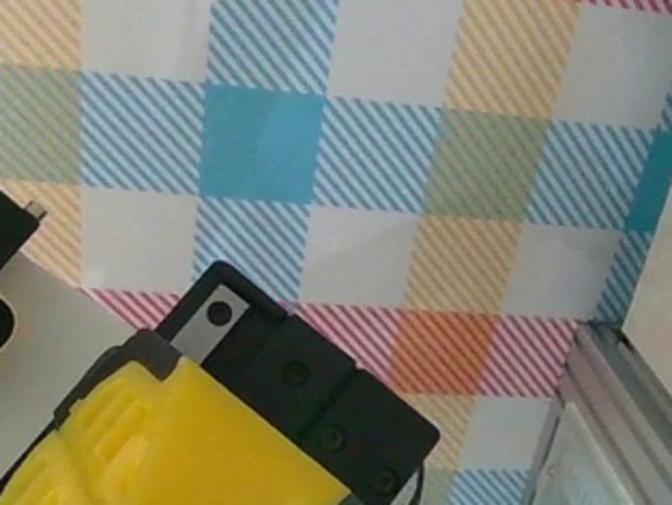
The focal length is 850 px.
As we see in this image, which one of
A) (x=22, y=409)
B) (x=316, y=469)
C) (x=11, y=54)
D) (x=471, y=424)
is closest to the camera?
(x=316, y=469)

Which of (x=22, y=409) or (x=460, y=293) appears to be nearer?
(x=22, y=409)

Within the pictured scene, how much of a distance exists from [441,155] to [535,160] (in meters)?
0.075

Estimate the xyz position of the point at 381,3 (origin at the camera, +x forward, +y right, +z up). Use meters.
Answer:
(0.597, 0.031, 0.173)

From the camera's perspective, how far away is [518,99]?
2.096ft

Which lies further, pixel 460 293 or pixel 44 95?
pixel 460 293

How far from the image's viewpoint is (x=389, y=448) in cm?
18.6

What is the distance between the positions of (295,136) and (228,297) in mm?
443

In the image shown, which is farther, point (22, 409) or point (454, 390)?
point (454, 390)

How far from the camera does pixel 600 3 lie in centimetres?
61.4

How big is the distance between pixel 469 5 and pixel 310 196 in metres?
0.181

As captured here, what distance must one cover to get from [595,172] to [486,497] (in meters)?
0.339

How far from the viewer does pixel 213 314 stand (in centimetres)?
19.9

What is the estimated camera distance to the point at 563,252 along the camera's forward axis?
0.702 metres

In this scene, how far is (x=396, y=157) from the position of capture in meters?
0.650

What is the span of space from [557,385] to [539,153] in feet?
0.745

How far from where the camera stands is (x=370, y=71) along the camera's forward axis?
2.026 feet

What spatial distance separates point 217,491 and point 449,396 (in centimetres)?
66.0

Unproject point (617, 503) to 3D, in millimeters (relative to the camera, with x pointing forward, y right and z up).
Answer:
(640, 216, -193)

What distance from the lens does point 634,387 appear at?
639 millimetres

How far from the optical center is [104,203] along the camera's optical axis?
25.20 inches

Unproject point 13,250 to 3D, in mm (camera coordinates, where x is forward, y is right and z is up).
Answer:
(184, -71, 0)

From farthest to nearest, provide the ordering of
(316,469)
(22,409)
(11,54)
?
(11,54) > (22,409) > (316,469)
